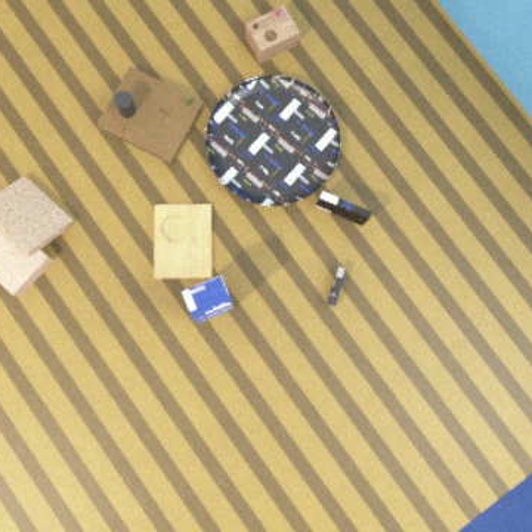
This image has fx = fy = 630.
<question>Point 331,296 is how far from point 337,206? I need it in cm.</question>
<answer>12.9 centimetres</answer>
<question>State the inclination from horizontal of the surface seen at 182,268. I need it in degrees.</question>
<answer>0°</answer>
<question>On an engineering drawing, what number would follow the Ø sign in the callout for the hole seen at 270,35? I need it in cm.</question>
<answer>1.9 centimetres</answer>
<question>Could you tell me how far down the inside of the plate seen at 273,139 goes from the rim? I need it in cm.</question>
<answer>1.5 centimetres</answer>
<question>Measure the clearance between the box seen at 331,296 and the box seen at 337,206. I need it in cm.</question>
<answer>7.2 centimetres</answer>
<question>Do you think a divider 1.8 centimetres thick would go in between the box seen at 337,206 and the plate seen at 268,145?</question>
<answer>No</answer>
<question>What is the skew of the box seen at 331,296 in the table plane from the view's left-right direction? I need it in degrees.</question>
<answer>73°</answer>
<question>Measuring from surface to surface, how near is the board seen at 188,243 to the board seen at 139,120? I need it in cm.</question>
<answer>6.2 centimetres</answer>
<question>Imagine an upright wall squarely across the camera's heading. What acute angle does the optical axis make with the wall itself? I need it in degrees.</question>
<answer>8°</answer>
